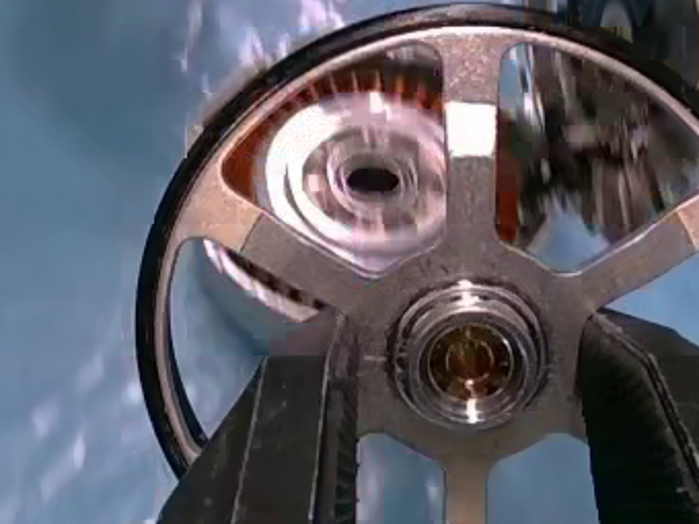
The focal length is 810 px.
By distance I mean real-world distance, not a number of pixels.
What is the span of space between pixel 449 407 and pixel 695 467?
0.03 metres

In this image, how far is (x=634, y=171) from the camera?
4.42 inches

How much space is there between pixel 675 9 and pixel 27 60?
201 millimetres

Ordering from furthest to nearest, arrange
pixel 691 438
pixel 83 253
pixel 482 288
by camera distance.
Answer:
1. pixel 83 253
2. pixel 482 288
3. pixel 691 438

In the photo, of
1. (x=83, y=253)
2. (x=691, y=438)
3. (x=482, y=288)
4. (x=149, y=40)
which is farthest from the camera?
(x=149, y=40)

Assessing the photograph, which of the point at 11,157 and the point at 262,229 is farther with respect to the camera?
the point at 11,157

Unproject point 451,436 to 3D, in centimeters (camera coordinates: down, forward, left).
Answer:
(2.1, 9.5, -1.2)

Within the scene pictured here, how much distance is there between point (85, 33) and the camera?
0.843 ft

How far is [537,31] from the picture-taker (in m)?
0.09

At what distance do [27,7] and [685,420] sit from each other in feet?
0.82

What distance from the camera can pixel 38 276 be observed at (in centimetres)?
21.1

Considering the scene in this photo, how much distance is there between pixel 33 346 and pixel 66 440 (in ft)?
0.09

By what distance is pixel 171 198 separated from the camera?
0.09m

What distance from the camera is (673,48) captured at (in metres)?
0.11

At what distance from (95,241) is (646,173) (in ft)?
0.51

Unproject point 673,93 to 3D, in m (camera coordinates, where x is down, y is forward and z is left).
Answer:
(-0.019, 0.092, -0.037)

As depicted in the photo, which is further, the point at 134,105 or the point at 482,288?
the point at 134,105

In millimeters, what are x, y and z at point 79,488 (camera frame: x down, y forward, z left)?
(51, 185, 61)

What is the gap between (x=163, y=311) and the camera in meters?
0.10

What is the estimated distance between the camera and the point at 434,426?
0.312ft

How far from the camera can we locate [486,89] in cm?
9.0
